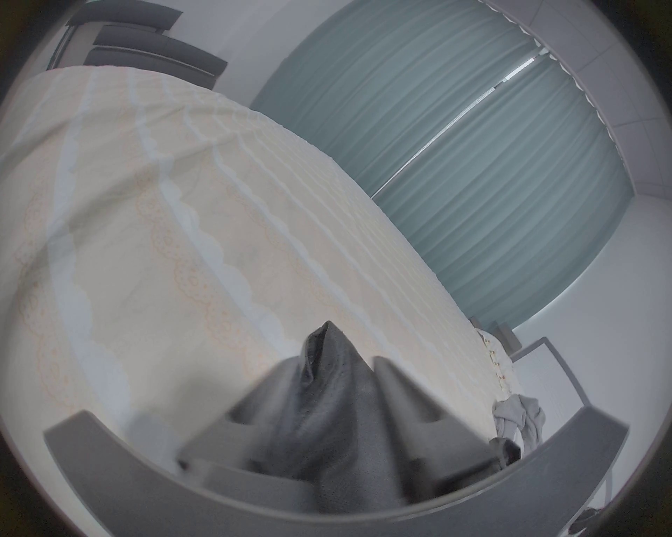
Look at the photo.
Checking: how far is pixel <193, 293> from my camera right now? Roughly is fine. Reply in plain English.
It's about 72 millimetres away.
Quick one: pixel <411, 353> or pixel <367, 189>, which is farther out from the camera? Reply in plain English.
Farther: pixel <367, 189>
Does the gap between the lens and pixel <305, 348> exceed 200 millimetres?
no
